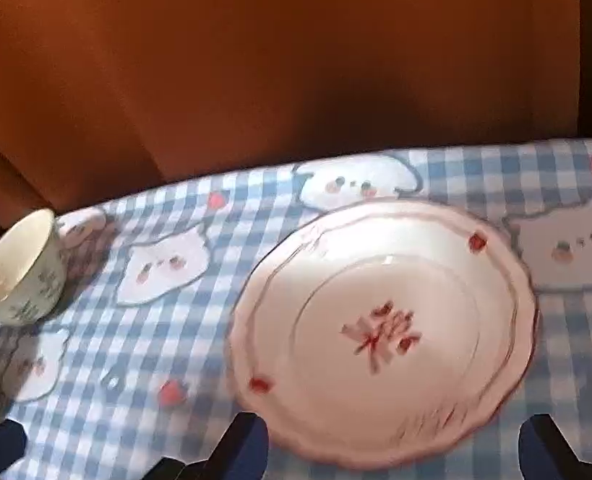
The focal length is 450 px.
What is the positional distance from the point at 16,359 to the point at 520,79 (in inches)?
20.44

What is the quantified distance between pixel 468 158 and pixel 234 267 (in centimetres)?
20.3

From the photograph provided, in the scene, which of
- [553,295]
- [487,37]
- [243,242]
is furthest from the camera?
[243,242]

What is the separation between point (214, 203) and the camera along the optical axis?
0.419m

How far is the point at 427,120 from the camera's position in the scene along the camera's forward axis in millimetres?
347

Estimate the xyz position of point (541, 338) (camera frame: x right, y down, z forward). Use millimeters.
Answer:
(142, 55, 225)

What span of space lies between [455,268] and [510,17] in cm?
18.1

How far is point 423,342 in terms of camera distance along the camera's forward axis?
0.242m

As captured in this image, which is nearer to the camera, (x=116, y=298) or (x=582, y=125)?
(x=582, y=125)

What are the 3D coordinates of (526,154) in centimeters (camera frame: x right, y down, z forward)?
(17.6, -7.3, 31.2)

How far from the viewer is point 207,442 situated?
25.3 centimetres

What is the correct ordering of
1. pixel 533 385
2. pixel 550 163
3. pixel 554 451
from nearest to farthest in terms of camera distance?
pixel 554 451, pixel 533 385, pixel 550 163

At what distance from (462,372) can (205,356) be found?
173mm

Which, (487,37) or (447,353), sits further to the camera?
(487,37)

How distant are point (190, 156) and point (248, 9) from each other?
172 millimetres

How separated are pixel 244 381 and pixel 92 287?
24.3 cm

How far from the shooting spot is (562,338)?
0.220 meters

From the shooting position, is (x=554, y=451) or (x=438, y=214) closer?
(x=554, y=451)

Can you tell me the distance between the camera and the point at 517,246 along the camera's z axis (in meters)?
0.275

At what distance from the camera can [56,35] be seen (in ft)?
1.087

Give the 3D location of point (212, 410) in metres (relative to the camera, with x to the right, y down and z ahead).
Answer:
(-0.057, 0.106, 0.268)

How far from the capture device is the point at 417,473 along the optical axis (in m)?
0.199

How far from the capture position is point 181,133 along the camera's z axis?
0.414 meters
